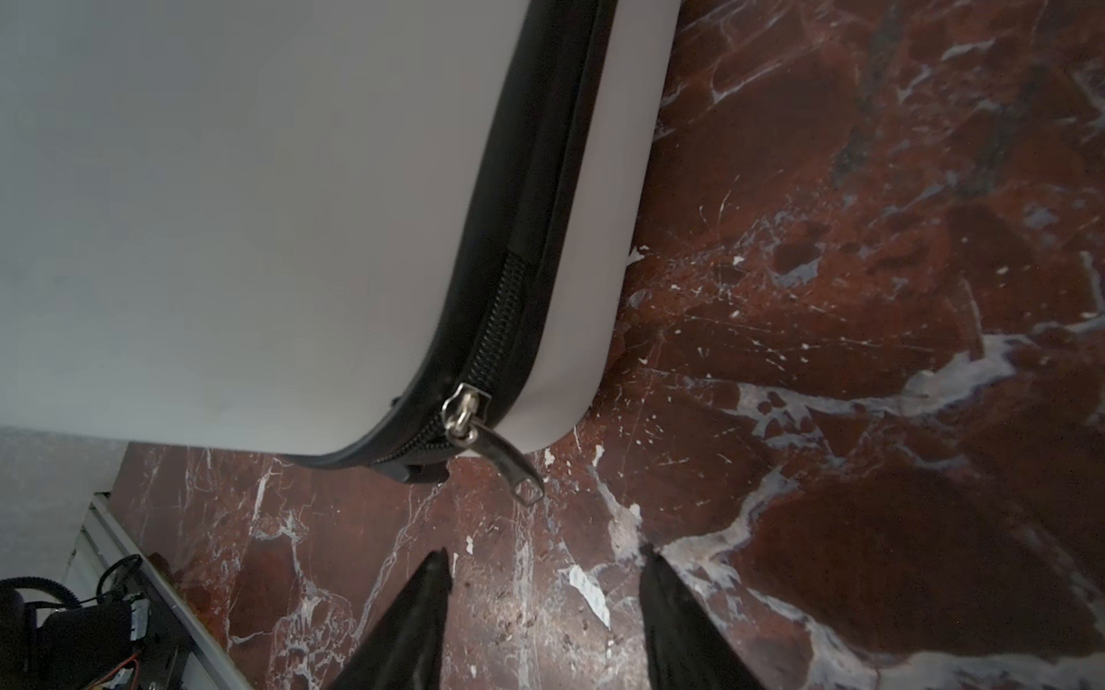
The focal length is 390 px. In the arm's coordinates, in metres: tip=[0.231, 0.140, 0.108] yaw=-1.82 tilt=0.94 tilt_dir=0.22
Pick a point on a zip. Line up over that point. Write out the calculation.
Zip: at (469, 434)
Going straight down, the gripper lands at: (652, 534)
Gap right in the image ≈ -0.014 m
Gap up in the image ≈ 0.031 m
Image right, in the arm's axes = (cos(yaw), sin(yaw)) = (cos(-1.82), sin(-1.82)) = (-0.247, -0.969)
Image up, in the arm's axes = (-sin(yaw), cos(yaw)) = (0.969, -0.247)
Move = gap right · image right + gap up · image up = -0.014 · (-0.247, -0.969) + 0.031 · (0.969, -0.247) = (0.033, 0.006) m
Target = tip + move = (0.231, 0.140) + (0.033, 0.006) = (0.264, 0.146) m
Distance to move = √(0.033² + 0.006²) = 0.034 m
Lined up to begin with (within 0.02 m)? 0.034 ≥ 0.02, so no
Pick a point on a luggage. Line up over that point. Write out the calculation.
Luggage: at (205, 286)
Going straight down, the gripper lands at: (652, 534)
Gap right in the image ≈ -0.020 m
Gap up in the image ≈ 0.047 m
Image right, in the arm's axes = (cos(yaw), sin(yaw)) = (cos(-1.82), sin(-1.82)) = (-0.247, -0.969)
Image up, in the arm's axes = (-sin(yaw), cos(yaw)) = (0.969, -0.247)
Move = gap right · image right + gap up · image up = -0.020 · (-0.247, -0.969) + 0.047 · (0.969, -0.247) = (0.050, 0.008) m
Target = tip + move = (0.231, 0.140) + (0.050, 0.008) = (0.281, 0.148) m
Distance to move = √(0.050² + 0.008²) = 0.051 m
Lined up to begin with (within 0.02 m)? 0.051 ≥ 0.02, so no
